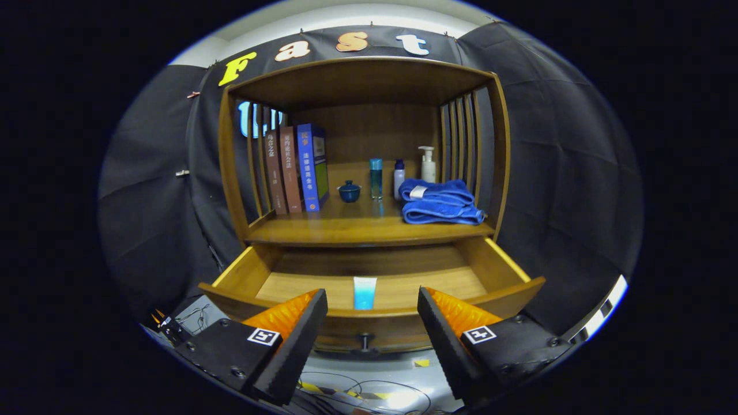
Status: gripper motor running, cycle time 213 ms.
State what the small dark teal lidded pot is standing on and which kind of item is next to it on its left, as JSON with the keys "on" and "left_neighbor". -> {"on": "wooden shelf", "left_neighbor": "book"}
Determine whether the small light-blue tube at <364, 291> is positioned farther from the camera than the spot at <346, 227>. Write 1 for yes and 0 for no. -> 0
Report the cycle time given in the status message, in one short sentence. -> The cycle time is 213 ms.
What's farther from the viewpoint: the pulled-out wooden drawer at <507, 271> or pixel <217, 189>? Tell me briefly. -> It would be pixel <217, 189>.
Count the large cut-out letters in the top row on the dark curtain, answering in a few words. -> Four letters.
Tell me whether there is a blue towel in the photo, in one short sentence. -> Yes, there is a blue towel in the photo.
